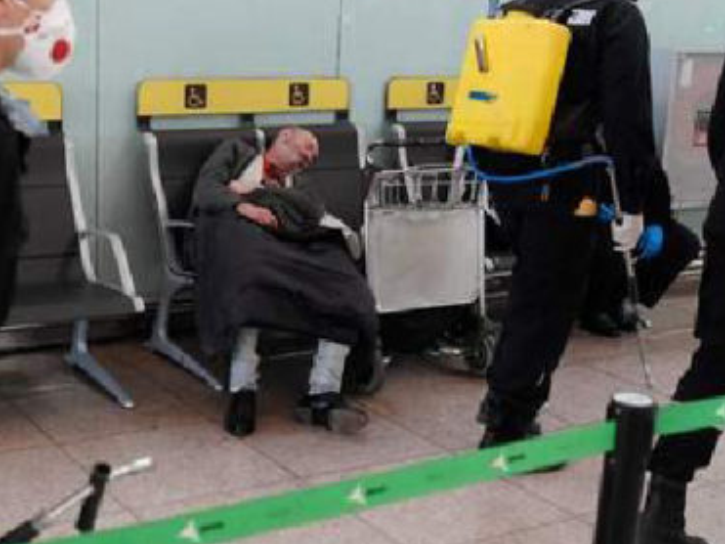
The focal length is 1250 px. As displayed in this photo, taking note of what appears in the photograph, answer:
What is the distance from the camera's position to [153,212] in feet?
16.7

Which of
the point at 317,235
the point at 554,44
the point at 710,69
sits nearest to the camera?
the point at 554,44

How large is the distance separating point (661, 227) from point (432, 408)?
116 cm

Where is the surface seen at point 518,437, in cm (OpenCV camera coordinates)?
(48, 51, 385)

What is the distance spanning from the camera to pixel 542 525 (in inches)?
141

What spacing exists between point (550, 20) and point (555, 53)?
15 cm

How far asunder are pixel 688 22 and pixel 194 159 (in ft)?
10.4

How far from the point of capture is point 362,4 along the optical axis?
5506 mm

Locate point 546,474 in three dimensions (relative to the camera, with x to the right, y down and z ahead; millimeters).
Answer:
(575, 636, 3957)

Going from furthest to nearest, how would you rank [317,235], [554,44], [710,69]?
[710,69], [317,235], [554,44]

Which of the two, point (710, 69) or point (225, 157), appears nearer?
point (225, 157)

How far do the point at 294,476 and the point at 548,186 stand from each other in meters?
1.16

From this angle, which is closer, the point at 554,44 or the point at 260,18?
the point at 554,44

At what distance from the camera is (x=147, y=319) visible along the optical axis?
17.2ft

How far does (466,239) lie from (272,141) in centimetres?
84

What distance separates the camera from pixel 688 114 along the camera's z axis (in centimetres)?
656

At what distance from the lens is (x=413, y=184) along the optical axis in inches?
192

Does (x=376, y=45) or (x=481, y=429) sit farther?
(x=376, y=45)

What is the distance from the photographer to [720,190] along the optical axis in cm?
323

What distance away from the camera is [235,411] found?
4.15 m

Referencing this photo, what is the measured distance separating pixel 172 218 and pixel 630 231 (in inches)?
74.3

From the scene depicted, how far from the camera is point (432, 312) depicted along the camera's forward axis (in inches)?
193

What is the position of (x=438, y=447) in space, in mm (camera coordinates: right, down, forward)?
(254, 586, 4197)
